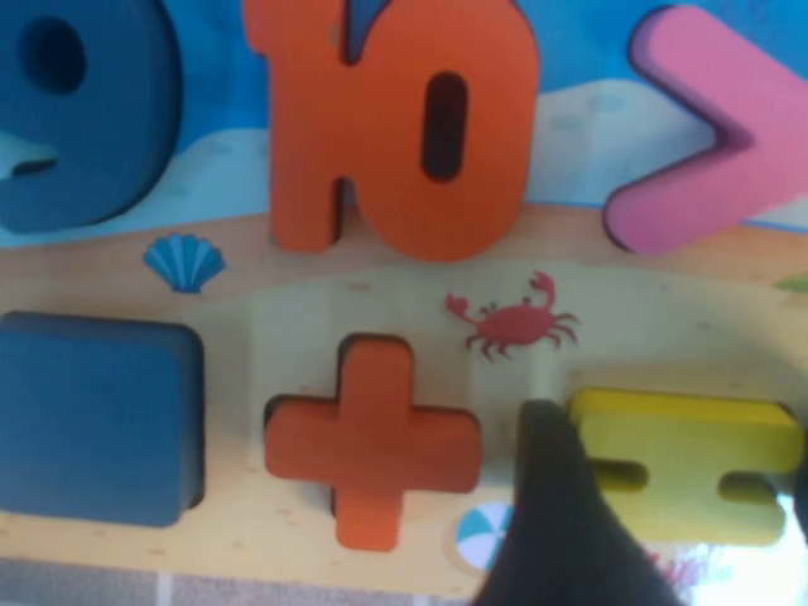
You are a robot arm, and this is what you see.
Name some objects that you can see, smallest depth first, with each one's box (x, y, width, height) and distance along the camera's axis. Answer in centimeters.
- pink arrow block: [605, 6, 203, 248], 10.4 cm
- orange number 10 block: [244, 0, 295, 261], 11.1 cm
- wooden puzzle board: [0, 206, 808, 400], 11.8 cm
- blue square block: [0, 312, 205, 214], 12.2 cm
- orange plus sign block: [265, 337, 217, 213], 12.2 cm

